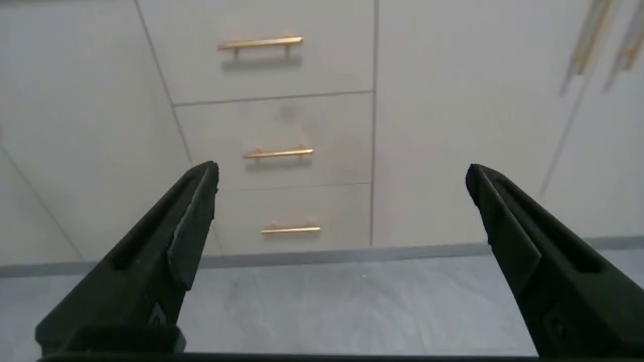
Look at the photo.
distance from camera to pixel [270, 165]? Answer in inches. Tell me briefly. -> From the lens, pixel [270, 165] is about 31.5 in away.
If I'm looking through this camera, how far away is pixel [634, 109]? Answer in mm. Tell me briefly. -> In this image, the depth of pixel [634, 109] is roughly 766 mm.
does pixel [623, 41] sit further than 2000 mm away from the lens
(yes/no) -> no
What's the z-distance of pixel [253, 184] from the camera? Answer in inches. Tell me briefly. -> Looking through the camera, pixel [253, 184] is about 32.8 in away.
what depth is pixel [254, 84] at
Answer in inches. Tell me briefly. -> The depth of pixel [254, 84] is 26.5 in.
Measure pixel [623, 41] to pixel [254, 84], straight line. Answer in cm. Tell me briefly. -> Pixel [623, 41] and pixel [254, 84] sit about 76.1 cm from each other.
